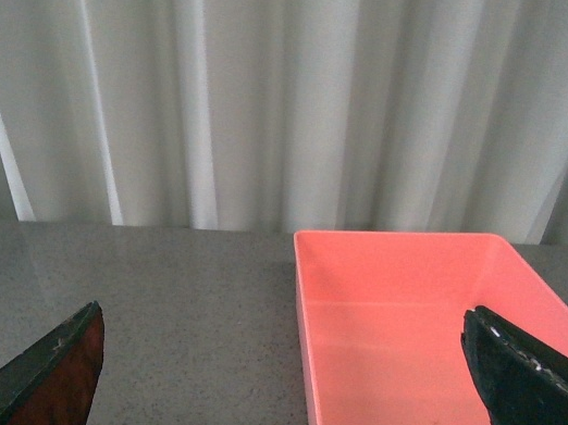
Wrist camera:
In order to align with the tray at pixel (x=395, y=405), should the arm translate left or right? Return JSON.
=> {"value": "right"}
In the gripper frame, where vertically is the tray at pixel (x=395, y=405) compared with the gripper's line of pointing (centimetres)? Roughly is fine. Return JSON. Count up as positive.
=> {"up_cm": -30}
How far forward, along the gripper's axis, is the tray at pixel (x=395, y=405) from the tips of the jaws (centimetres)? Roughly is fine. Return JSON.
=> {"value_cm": 20}
